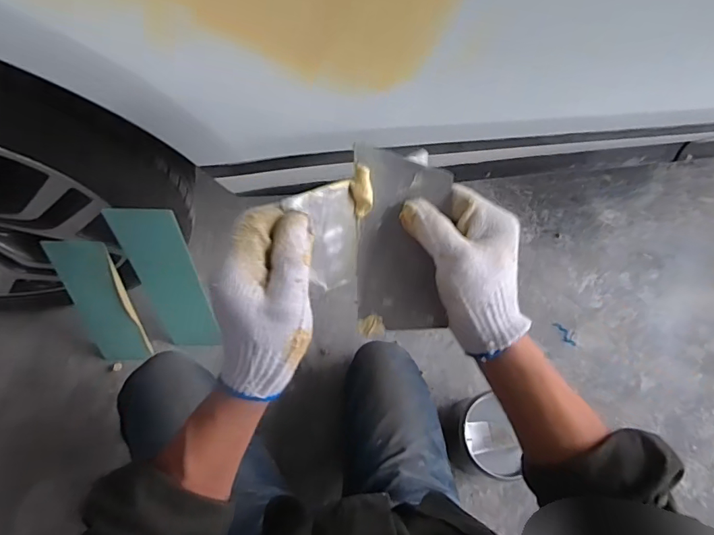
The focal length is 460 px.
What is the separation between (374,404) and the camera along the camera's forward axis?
773 millimetres

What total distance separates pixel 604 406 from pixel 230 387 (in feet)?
2.998

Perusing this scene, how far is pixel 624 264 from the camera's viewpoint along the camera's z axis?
1.089 m

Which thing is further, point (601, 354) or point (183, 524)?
point (601, 354)

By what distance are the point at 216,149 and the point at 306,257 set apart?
0.331m

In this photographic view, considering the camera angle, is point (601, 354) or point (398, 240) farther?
point (601, 354)

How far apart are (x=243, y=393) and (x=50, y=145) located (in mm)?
476

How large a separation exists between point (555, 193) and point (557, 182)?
0.035m

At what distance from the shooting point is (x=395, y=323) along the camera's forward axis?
0.368 m

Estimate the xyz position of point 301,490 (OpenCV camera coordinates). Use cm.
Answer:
(-11.0, 44.8, 92.4)

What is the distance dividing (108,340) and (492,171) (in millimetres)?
840

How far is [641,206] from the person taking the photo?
1.159 m

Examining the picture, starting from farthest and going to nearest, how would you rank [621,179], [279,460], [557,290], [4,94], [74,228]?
1. [621,179]
2. [557,290]
3. [279,460]
4. [74,228]
5. [4,94]

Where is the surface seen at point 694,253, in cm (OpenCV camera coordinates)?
(80.0, -3.3, 106.6)

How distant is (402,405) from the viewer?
29.76 inches

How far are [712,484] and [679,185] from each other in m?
0.712

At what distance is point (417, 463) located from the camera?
2.259 feet

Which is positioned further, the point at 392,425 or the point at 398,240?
the point at 392,425

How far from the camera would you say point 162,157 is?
662mm

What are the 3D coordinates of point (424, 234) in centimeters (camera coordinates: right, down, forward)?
(4.9, -2.4, 33.4)

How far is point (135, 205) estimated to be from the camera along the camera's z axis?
68.5 centimetres

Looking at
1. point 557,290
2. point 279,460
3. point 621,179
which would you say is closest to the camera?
point 279,460

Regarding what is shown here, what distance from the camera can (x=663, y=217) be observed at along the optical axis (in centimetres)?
113.1
